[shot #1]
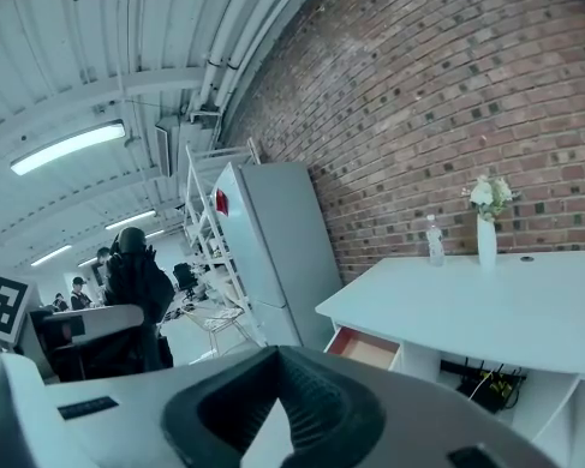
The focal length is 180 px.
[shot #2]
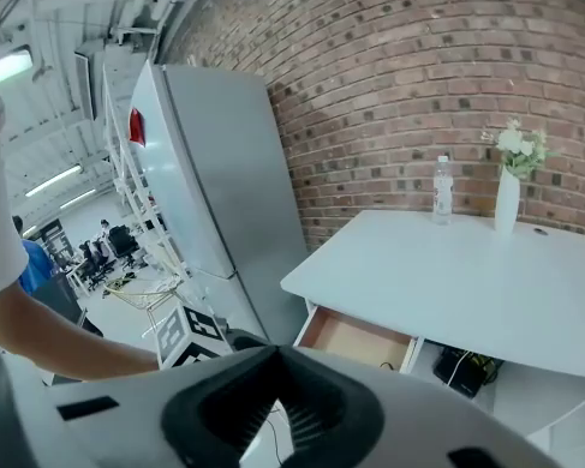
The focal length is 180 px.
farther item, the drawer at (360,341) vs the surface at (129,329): the surface at (129,329)
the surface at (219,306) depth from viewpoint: 0.94 metres
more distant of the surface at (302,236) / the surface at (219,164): the surface at (302,236)
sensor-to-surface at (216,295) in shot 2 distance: 0.87 metres
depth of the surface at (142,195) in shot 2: 0.80 metres
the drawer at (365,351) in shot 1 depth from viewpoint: 0.64 metres
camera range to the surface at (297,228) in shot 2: 0.99 metres
